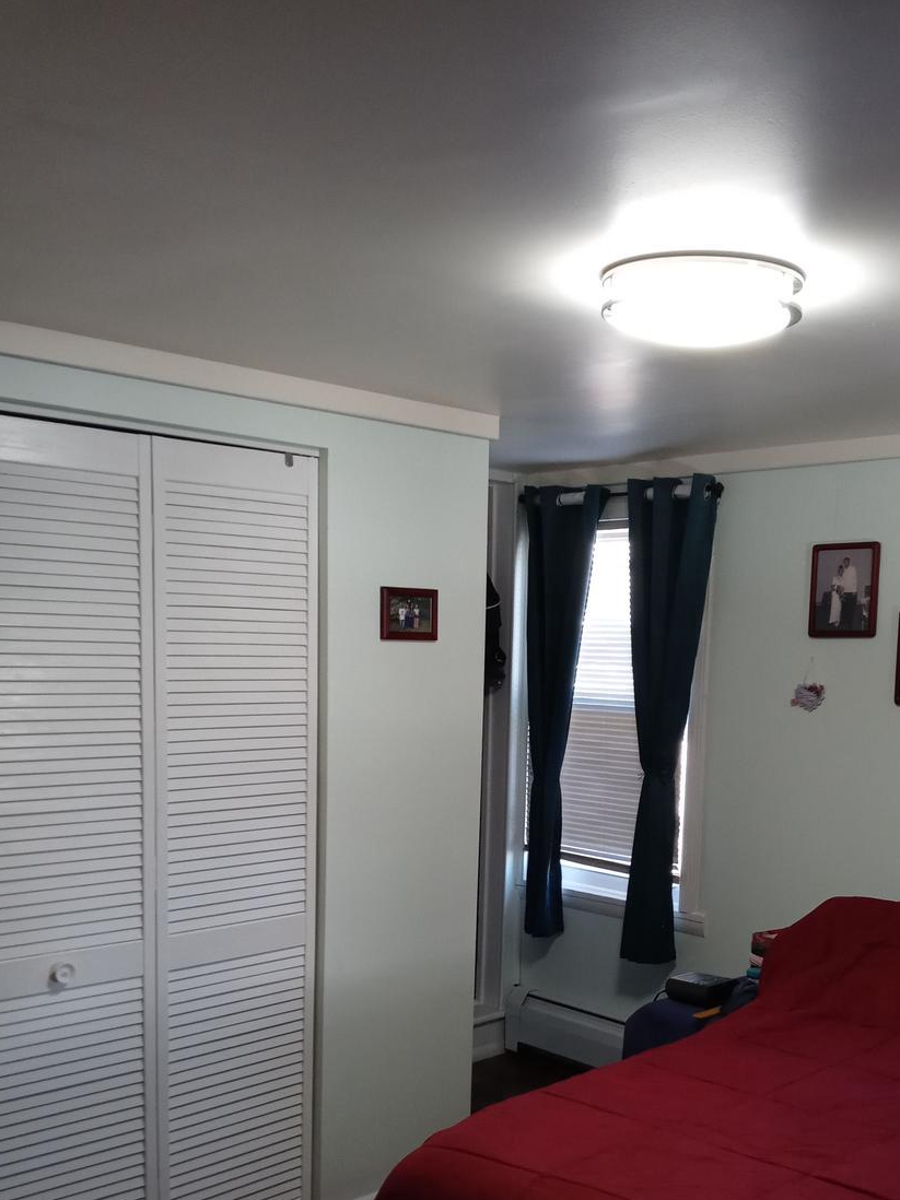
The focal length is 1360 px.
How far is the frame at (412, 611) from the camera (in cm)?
357.2
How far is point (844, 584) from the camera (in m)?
4.077
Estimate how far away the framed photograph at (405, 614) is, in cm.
357.2
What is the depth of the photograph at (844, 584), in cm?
408.7
